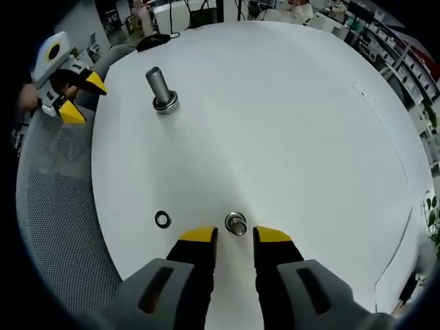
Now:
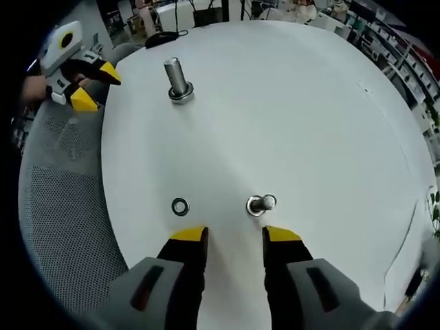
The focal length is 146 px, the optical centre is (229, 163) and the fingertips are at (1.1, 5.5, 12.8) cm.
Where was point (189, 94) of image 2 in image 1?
[173, 103]
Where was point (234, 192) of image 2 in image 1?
[220, 200]
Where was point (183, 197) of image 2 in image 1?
[165, 210]
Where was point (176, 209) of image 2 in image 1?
[159, 222]
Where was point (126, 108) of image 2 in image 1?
[114, 117]
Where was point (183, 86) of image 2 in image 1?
[166, 96]
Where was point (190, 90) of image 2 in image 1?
[174, 99]
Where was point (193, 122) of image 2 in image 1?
[178, 131]
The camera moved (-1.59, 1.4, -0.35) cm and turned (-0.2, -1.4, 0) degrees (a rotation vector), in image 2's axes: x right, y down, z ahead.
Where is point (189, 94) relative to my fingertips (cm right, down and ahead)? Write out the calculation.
Same point in image 1: (173, 103)
Lens distortion: too large to triangulate
Depth by eye ≈ 17.5 cm
Right of the camera ≈ -5.4 cm
Down from the camera ≈ -9.3 cm
Offset = (right, down, depth) - fingertips = (-5.4, -9.3, 17.5) - (1.1, 5.5, 12.8) = (-6.5, -14.8, 4.7) cm
Between the fingers? no
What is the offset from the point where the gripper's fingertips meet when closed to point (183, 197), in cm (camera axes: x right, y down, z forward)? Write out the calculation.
Same point in image 1: (165, 210)
Lens distortion: too large to triangulate
Depth by eye ≈ 14.4 cm
Right of the camera ≈ -4.8 cm
Down from the camera ≈ 3.5 cm
Offset = (right, down, depth) - fingertips = (-4.8, 3.5, 14.4) - (1.1, 5.5, 12.8) = (-5.9, -2.0, 1.6) cm
Between the fingers? no
